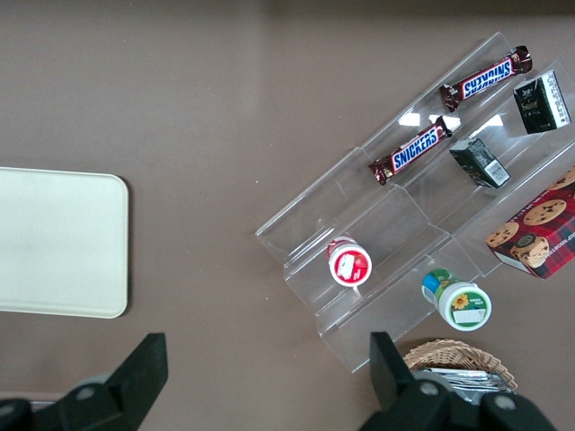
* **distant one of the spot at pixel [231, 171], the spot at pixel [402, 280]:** the spot at pixel [231, 171]
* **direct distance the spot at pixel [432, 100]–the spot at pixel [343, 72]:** 14.8 centimetres
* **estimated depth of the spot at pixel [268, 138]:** 58.8 centimetres
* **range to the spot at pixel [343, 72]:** 57.4 centimetres
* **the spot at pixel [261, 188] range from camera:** 59.8 centimetres
